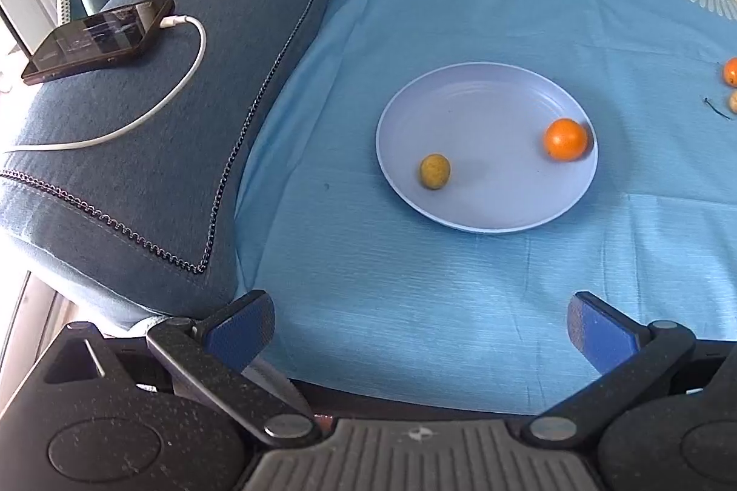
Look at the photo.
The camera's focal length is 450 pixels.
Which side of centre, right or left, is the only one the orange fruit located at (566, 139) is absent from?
left
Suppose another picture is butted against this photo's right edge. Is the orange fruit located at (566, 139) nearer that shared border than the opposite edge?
yes
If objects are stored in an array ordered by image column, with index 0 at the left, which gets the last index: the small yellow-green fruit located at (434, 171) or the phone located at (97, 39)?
the small yellow-green fruit
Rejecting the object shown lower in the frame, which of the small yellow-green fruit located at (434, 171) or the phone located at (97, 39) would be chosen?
the phone
